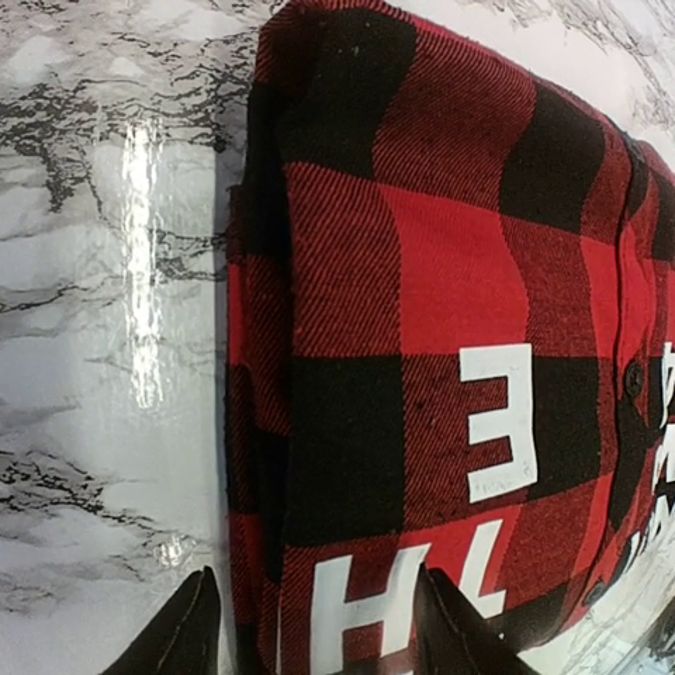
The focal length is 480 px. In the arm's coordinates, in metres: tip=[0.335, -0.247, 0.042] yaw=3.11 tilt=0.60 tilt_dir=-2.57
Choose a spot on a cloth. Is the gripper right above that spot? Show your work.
Cloth: at (470, 310)
Where the gripper would land: (267, 543)
Gap right in the image ≈ 0.040 m
Gap up in the image ≈ 0.059 m
Image right, in the arm's axes = (cos(yaw), sin(yaw)) = (cos(3.11), sin(3.11)) = (-1.000, 0.032)
Image up, in the arm's axes = (-sin(yaw), cos(yaw)) = (-0.032, -1.000)
Move = gap right × image right + gap up × image up = 0.040 × (-1.000, 0.032) + 0.059 × (-0.032, -1.000) = (-0.042, -0.058) m
Target = tip + move = (0.335, -0.247) + (-0.042, -0.058) = (0.293, -0.305) m
Distance to move = √((-0.042)² + (-0.058)²) = 0.072 m
Lined up (within 0.02 m)? 0.072 ≥ 0.02, so no
